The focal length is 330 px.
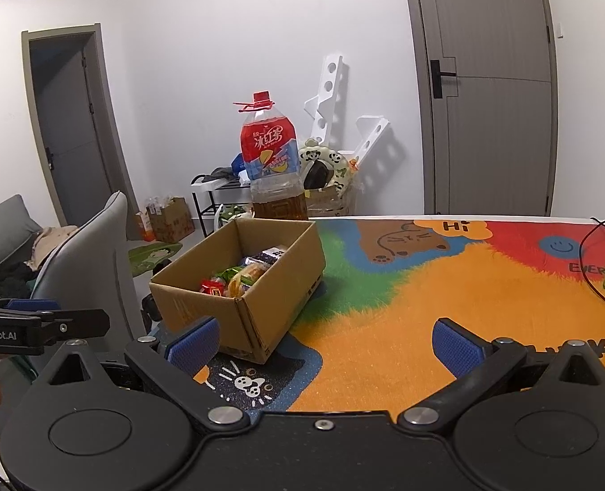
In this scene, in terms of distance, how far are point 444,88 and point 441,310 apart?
1.687 m

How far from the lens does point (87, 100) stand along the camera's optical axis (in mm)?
2248

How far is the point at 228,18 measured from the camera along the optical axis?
1.833m

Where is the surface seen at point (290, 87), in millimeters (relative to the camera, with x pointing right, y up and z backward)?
(-84, 994, -1945)

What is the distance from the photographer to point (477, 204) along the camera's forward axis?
73.84 inches

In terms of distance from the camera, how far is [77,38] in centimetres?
187.3

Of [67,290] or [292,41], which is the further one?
[292,41]

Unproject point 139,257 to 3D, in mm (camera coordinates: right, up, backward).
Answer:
(-1323, -97, -2477)

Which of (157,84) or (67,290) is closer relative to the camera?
(67,290)

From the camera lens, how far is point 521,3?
3.922 ft

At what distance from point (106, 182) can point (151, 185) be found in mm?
449

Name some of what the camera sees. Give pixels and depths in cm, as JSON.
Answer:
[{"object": "red label", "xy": [272, 168], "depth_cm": 60.2}, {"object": "brown cardboard box", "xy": [265, 298], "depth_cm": 36.2}, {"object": "colourful table mat", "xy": [426, 298], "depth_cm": 43.5}]

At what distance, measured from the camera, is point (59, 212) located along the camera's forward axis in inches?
77.33

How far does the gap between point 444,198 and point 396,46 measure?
0.975 meters

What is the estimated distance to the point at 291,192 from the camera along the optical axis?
629 millimetres

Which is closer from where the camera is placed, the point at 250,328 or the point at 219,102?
the point at 250,328

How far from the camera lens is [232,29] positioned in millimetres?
1862

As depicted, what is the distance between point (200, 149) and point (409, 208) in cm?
157.6
